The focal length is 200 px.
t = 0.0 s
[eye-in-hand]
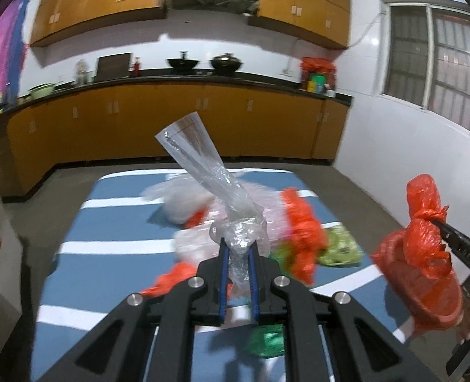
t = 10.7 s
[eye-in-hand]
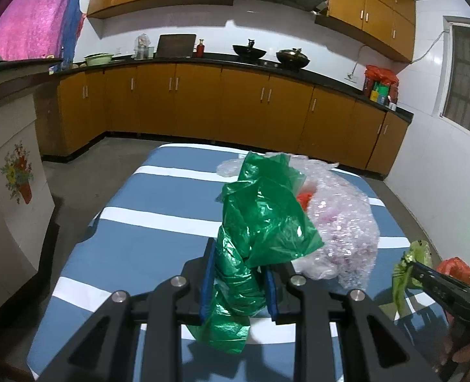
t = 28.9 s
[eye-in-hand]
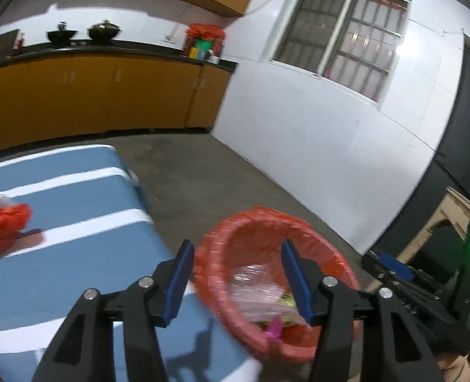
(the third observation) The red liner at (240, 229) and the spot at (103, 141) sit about 1571 millimetres from each other.
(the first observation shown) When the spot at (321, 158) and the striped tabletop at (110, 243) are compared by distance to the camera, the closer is the striped tabletop at (110, 243).
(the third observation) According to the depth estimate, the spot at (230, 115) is 1946 millimetres from the camera.
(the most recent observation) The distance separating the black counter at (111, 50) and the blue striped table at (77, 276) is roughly 1571 millimetres.
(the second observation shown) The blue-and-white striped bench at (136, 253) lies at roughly 206 millimetres from the camera.
